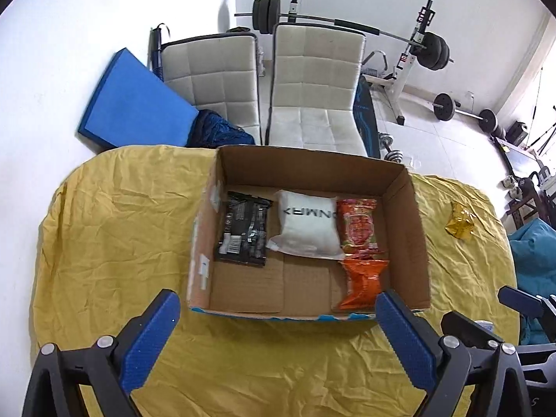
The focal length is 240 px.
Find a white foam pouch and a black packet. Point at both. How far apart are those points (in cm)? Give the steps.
White foam pouch: pixel (308, 219), depth ≈ 37.9 cm
Black packet: pixel (243, 240), depth ≈ 39.4 cm
Gap across the image ≈ 11.1 cm
Depth gap = 39.4 - 37.9 = 1.5 cm
Straight-line distance = √(gap across the image² + depth gap²) = √(11.1² + 1.5²) = 11.2 cm
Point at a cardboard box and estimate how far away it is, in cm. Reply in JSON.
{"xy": [292, 287], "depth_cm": 38.8}
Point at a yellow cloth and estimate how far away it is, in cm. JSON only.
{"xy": [256, 391], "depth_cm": 31.5}
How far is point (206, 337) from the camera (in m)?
0.345
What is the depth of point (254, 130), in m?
0.963
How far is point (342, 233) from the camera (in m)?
0.406
